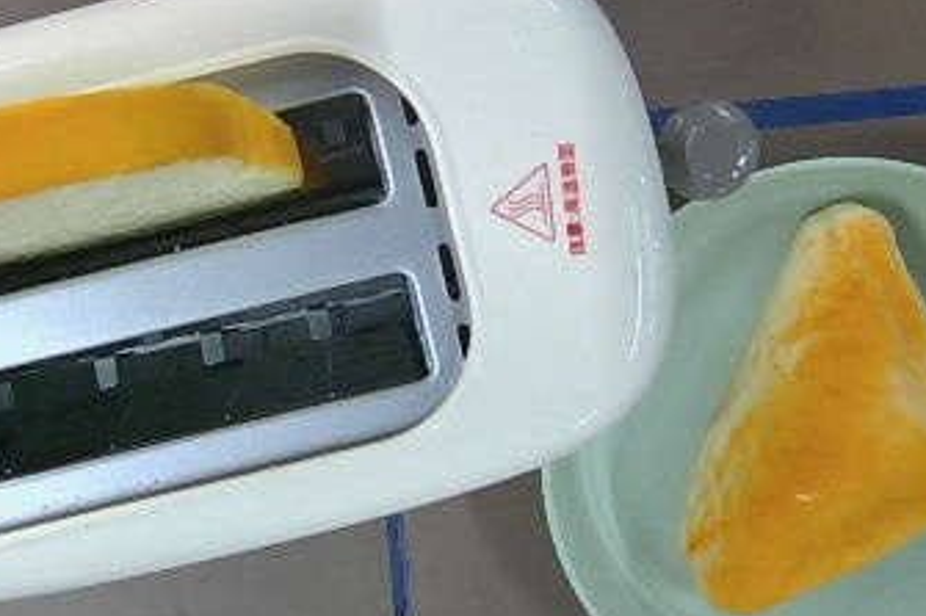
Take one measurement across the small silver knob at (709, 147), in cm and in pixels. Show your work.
Physical size ≈ 2.4 cm
Edge pixels: (699, 104), (722, 197)
Size in pixels = √((722 - 699)² + (197 - 104)²) = 96 px
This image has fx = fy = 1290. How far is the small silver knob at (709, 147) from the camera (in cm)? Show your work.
Depth = focal length · physical size / size in pixels = 1290 · 2.4 / 96 = 32.2 cm
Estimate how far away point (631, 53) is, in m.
0.439
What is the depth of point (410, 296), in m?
0.296
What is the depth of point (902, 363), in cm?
40.9
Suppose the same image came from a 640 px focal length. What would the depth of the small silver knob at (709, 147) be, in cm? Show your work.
Depth = focal length · physical size / size in pixels = 640 · 2.4 / 96 = 16.0 cm
